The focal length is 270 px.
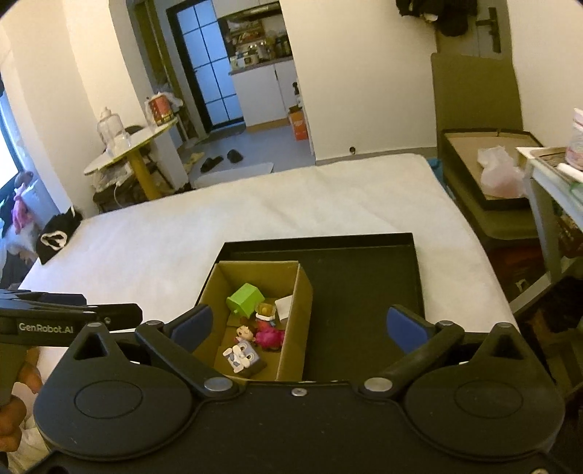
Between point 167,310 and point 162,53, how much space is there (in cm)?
361.0

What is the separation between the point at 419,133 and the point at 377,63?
0.581 metres

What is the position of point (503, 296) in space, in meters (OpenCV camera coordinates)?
(0.364, 0.103, 0.378)

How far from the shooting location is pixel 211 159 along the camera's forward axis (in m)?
2.376

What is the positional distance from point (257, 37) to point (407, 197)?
306.7 centimetres

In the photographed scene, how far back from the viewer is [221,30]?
247.5cm

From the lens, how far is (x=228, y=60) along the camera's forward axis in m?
2.796

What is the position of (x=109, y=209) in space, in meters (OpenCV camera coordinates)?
(-1.342, -0.207, 1.558)

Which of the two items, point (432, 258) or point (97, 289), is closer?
point (432, 258)

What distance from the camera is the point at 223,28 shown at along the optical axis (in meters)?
2.457

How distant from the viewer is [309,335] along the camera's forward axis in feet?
1.423

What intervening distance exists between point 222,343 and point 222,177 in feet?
6.220

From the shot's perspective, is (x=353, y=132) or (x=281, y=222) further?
(x=353, y=132)

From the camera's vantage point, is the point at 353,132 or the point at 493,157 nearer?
the point at 493,157

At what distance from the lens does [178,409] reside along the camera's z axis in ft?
0.144

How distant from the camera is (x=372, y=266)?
0.510 metres

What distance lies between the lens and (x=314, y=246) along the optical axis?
1.873 ft
